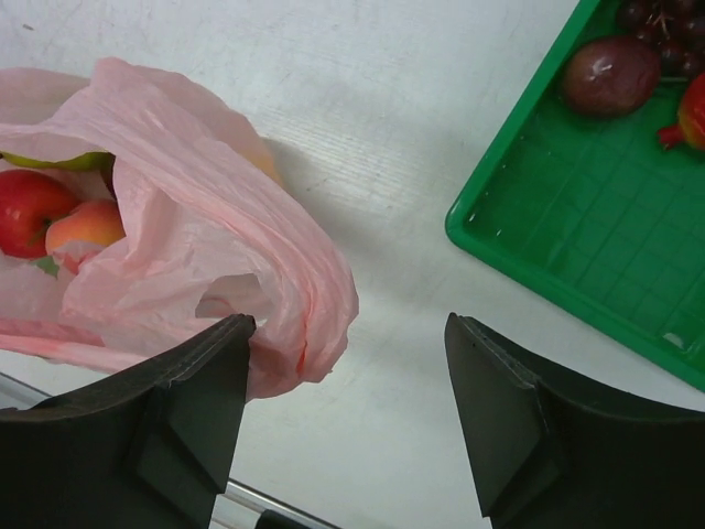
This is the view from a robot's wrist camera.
Which side of the dark purple fruit @ (605, 75), right or left as the camera sees it, would you poke so that it slides farther from the peach?
a: left
b: right
Answer:
a
If a cloth were dragged sideways across the view toward the right, which would be the final one it met, the dark purple fruit @ (605, 75) or the peach?
a: the dark purple fruit
b: the peach
Answer:
a
Suppose the photo is turned upside down. Does the dark purple fruit @ (605, 75) end up nearer the bottom than the red apple?
a: no
b: yes
Answer:
b
If the photo were flipped vertically, which side would the red apple be on, right or left?
a: left
b: right
Answer:
a
If the red apple is the target, is a rightward correction in the camera view the wrong move?
a: yes
b: no
Answer:
a
